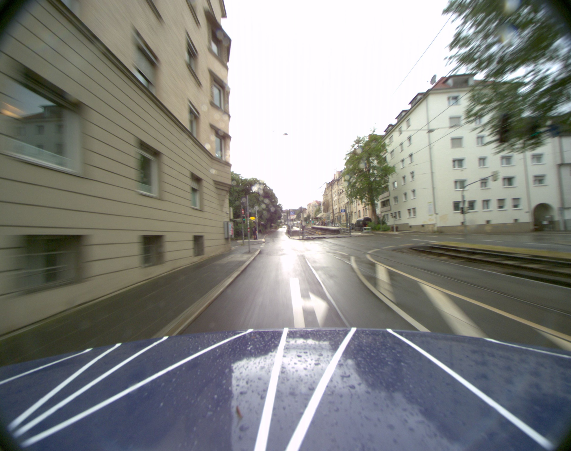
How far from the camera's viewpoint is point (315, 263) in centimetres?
850

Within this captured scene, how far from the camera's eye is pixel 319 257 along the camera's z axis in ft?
33.1

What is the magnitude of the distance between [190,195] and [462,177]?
104 feet

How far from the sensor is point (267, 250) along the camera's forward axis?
14.2 metres

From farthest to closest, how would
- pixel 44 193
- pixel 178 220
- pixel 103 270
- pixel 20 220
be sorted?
pixel 178 220, pixel 103 270, pixel 44 193, pixel 20 220

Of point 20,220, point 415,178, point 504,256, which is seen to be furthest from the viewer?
point 415,178

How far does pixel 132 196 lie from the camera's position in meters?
5.36

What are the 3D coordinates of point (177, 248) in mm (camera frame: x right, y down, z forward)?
(-3938, 749, 7266)

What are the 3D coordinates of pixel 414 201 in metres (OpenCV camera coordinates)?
(19.40, -4.03, 30.47)

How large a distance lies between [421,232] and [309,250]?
846 inches

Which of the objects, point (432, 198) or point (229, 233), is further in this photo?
point (432, 198)

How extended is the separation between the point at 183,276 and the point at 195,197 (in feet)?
14.1

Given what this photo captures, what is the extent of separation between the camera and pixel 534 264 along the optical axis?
269 inches

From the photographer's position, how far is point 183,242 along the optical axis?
770cm

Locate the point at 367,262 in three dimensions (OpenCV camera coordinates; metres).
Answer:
(3.43, 1.45, 8.49)

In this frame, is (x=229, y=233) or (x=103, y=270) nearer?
(x=103, y=270)

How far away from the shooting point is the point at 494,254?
882cm

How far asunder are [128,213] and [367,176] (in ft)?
111

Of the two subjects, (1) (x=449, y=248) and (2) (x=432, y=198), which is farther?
(2) (x=432, y=198)

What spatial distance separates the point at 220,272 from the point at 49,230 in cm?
439

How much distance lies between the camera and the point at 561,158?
971 inches

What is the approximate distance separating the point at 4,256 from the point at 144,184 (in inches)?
168

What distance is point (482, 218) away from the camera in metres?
25.2
